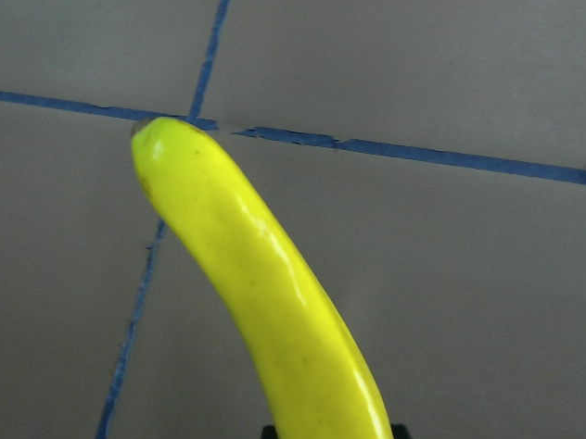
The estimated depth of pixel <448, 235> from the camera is 301mm.
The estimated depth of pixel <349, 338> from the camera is 135mm.
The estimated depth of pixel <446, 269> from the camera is 297mm.
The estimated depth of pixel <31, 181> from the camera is 401mm.
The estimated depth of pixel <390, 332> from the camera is 297mm.
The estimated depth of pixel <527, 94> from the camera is 306mm.
